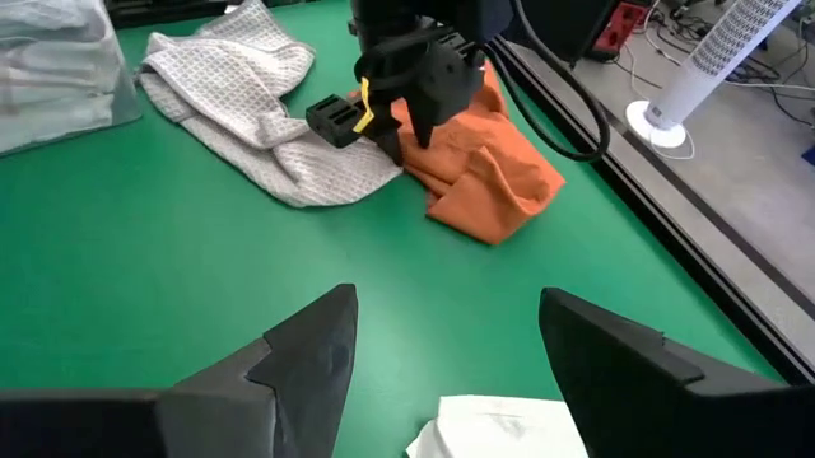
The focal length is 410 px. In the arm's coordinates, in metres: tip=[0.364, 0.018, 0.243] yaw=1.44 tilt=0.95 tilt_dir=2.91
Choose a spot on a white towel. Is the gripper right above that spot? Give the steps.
White towel: at (219, 74)
Spot straight below the gripper: (384, 428)
Error right in the image ≈ -0.187 m
Error up in the image ≈ 0.320 m
Image right, in the arm's axes = (cos(yaw), sin(yaw)) = (cos(1.44), sin(1.44)) = (0.130, 0.991)
Image up, in the arm's axes = (-sin(yaw), cos(yaw)) = (-0.991, 0.130)
Move = error right × image right + error up × image up = -0.187 × (0.130, 0.991) + 0.320 × (-0.991, 0.130) = (-0.341, -0.144) m
New position = tip + move = (0.364, 0.018) + (-0.341, -0.144) = (0.023, -0.126) m
Distance to move = √((-0.341)² + (-0.144)²) = 0.370 m
Lined up (within 0.02 m)? 0.370 ≥ 0.02, so no
